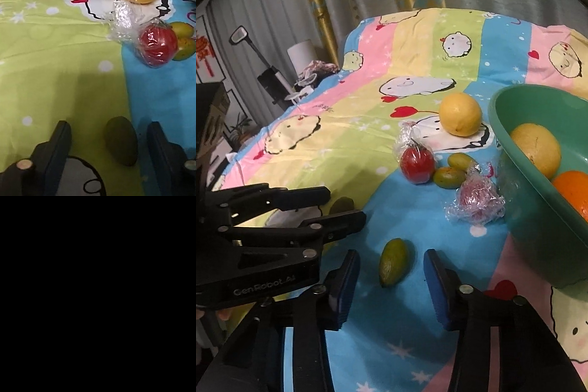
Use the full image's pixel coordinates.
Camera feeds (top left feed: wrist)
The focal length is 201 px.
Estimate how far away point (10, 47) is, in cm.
15.6
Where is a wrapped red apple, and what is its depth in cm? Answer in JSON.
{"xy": [157, 45], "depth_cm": 14.3}
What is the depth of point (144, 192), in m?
0.103
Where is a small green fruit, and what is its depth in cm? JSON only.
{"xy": [121, 145], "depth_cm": 11.4}
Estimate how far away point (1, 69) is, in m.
0.142
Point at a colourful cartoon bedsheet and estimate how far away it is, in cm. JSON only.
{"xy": [13, 58], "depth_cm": 15.0}
